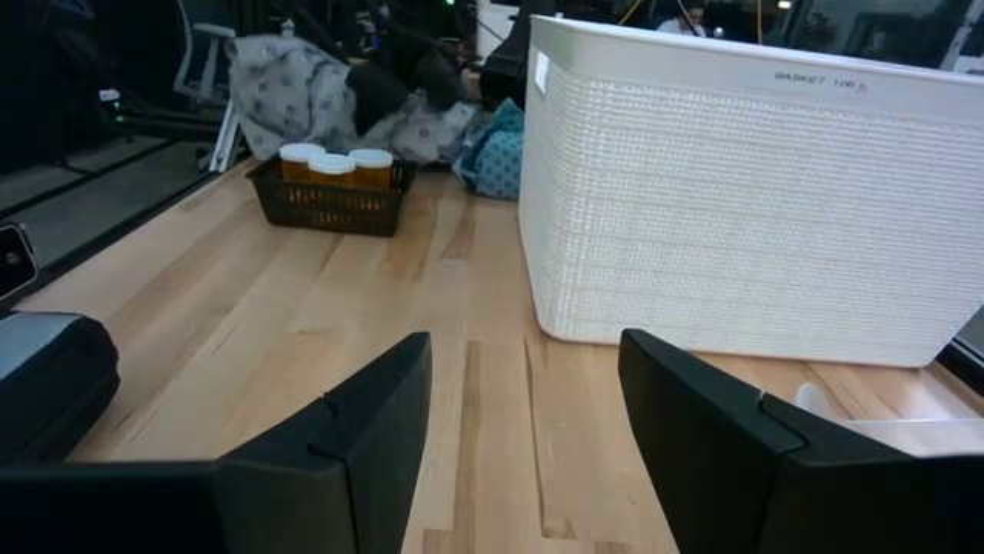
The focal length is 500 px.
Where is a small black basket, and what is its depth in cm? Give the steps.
Pixel: (302, 205)
Edges: (257, 195), (403, 198)
Apparent span = √((403 − 257)² + (198 − 195)²) = 146 px
True span ≈ 14.1 cm
Distance = focal length × true span ÷ apparent span = 500 × 14.1 ÷ 146 = 48.3 cm
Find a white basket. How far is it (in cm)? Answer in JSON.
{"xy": [754, 194], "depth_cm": 32.0}
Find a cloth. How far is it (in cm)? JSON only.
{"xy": [486, 168], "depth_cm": 63.1}
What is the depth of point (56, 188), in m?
2.451
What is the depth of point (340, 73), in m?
0.585
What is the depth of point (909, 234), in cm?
34.0
